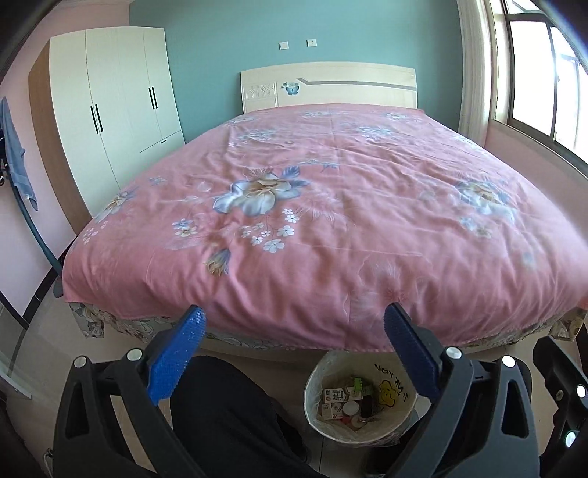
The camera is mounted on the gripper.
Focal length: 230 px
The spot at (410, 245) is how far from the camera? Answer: The camera is 33.3 centimetres from the spot at (410, 245).
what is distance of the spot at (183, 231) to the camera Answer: 42.9 centimetres, roughly.
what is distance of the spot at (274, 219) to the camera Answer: About 42.0 centimetres.
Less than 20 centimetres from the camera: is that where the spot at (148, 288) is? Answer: no
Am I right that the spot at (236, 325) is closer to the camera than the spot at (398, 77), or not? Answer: yes
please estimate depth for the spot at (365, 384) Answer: Maybe 57.4 centimetres.
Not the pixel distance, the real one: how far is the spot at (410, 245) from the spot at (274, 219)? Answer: Best guess: 24.7 centimetres.
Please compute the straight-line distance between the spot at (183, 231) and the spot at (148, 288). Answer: My estimate is 14.2 centimetres.
